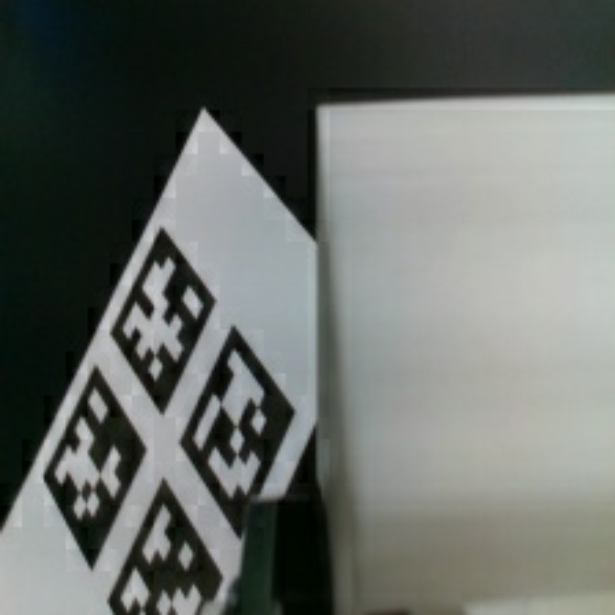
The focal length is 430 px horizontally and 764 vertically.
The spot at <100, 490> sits 252 mm from the camera.
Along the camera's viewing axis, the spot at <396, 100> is 257 mm out.
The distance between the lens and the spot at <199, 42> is 293 mm.
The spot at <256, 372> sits 245 mm from the camera.
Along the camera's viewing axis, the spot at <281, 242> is 255 mm out.
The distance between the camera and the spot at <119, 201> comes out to 284 mm.
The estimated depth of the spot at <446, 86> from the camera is 252 mm.
